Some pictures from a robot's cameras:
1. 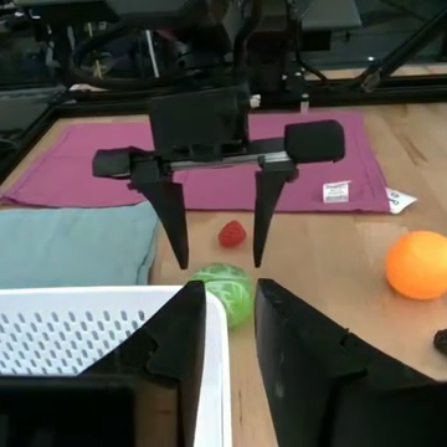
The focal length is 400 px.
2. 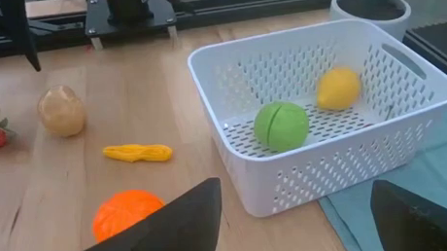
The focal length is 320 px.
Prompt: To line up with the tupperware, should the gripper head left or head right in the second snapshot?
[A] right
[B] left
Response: A

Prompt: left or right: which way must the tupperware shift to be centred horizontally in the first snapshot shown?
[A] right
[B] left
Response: A

